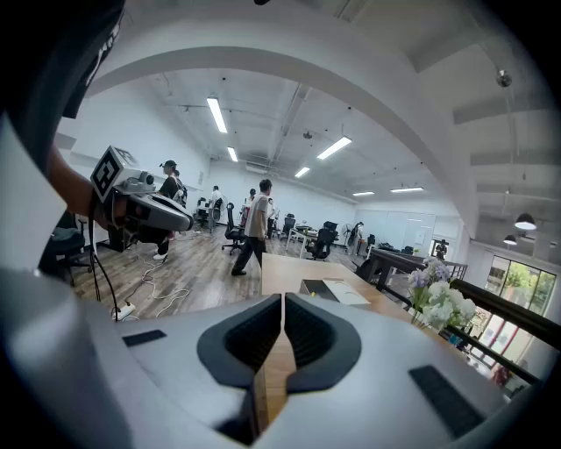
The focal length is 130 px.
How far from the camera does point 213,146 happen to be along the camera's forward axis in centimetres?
442.0

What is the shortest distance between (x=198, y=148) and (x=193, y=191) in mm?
1655

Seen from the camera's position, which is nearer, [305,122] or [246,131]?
[305,122]

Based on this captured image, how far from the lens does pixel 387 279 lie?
2.621 ft

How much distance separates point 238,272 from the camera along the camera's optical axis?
6.915 feet

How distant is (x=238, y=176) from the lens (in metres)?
5.580

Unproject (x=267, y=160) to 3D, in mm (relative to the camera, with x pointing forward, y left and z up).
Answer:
(5367, 573, 2989)

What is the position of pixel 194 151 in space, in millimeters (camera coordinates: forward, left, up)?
(3818, 3083, 2753)

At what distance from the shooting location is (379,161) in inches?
148.73

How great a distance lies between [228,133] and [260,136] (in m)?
1.102

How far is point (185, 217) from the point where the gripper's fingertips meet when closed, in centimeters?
17.6

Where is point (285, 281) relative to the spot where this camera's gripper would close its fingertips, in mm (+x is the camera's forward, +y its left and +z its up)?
(627, -32, -250)

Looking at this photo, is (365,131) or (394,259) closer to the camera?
(394,259)

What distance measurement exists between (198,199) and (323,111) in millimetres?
5489

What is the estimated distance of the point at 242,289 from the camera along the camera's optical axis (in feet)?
5.788

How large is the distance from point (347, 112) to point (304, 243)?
10.850 feet

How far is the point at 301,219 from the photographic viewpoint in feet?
19.772

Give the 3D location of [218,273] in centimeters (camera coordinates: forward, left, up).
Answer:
(202.3, 103.4, -74.0)

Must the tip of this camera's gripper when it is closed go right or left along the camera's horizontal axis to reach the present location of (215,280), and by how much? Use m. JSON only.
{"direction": "left", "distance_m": 0.979}

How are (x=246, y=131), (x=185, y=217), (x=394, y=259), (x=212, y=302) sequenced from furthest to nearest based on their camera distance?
1. (x=246, y=131)
2. (x=212, y=302)
3. (x=394, y=259)
4. (x=185, y=217)

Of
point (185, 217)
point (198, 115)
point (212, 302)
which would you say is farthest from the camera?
point (198, 115)

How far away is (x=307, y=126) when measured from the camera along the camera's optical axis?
3.107 m

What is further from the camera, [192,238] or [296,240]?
[296,240]

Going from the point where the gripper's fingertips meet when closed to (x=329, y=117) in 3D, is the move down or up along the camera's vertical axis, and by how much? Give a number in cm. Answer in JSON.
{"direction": "up", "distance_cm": 277.7}

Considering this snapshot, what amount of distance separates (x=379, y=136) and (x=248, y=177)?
510.4 centimetres

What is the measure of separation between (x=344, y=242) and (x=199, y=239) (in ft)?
19.895

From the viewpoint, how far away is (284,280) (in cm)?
73.7
